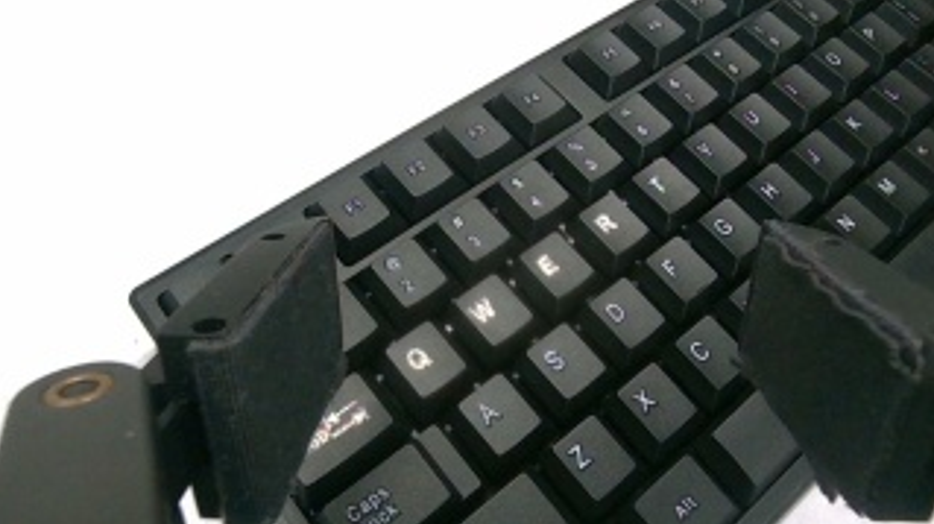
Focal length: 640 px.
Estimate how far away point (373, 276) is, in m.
0.144
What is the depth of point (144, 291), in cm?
13.9
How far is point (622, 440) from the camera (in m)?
0.136
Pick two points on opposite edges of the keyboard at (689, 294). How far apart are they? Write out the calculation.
True span ≈ 13.0 cm
Edge pixels: (546, 53), (804, 488)
Span in pixels = sqrt((804 - 546)^2 + (488 - 53)^2) = 506 px
